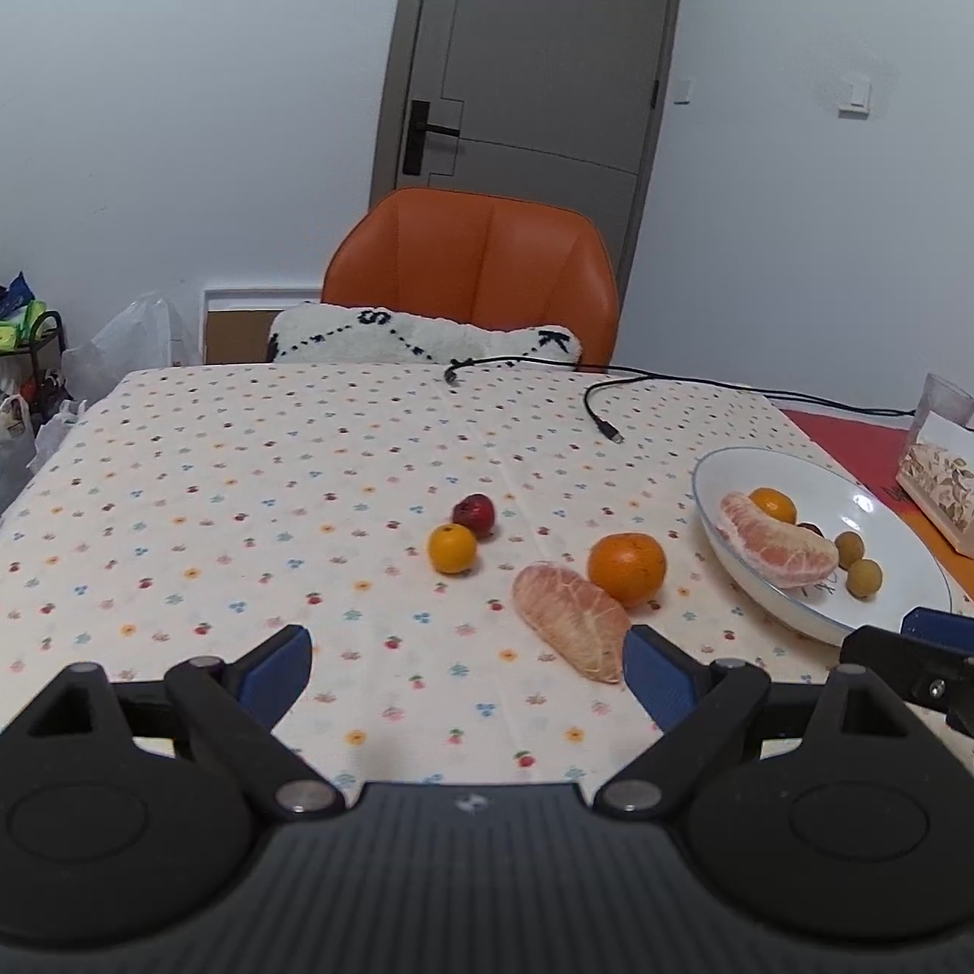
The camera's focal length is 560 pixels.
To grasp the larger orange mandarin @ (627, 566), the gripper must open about 3.9 cm.
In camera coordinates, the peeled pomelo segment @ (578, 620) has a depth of 25.3 cm.
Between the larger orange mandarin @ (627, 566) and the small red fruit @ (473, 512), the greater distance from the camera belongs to the small red fruit.
